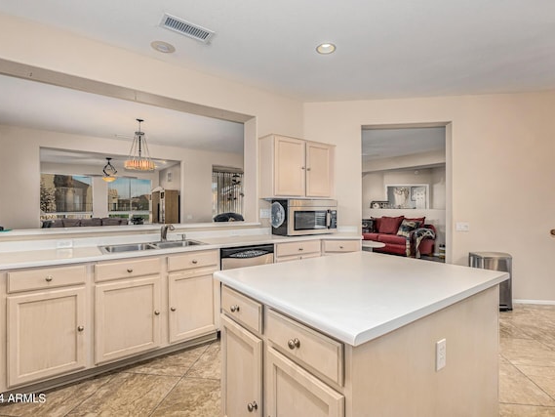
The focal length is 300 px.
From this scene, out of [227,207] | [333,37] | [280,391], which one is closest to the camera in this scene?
[280,391]

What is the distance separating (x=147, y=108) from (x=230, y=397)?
4.16 meters

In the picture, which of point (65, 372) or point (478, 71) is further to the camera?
point (478, 71)

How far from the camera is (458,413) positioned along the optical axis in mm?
1194

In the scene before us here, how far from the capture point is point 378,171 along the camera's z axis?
28.6ft

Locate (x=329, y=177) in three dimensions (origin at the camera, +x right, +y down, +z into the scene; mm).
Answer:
(667, -401, 3833)

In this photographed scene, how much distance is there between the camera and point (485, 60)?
287 centimetres

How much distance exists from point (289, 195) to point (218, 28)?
5.92 feet

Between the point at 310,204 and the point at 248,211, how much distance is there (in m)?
0.79

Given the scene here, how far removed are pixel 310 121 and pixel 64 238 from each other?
3069 mm

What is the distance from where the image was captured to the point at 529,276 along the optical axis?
145 inches

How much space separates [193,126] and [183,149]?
6.50ft

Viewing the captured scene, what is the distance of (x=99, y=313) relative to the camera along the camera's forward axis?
2.18 m

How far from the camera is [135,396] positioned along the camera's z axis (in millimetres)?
2019

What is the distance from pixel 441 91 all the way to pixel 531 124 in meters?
1.24

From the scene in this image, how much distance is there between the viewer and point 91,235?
272 centimetres

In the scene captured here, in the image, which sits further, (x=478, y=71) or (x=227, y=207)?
(x=227, y=207)

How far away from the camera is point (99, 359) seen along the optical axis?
219 cm

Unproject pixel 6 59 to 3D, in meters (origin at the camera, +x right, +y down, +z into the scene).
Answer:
(-1.98, -1.09, 2.28)

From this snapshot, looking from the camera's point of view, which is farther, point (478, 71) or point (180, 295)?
point (478, 71)

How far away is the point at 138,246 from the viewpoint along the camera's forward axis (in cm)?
286

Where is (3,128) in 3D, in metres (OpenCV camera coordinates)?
(-4.48, -1.31, 5.12)

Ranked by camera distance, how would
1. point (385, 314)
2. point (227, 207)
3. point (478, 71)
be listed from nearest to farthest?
1. point (385, 314)
2. point (478, 71)
3. point (227, 207)
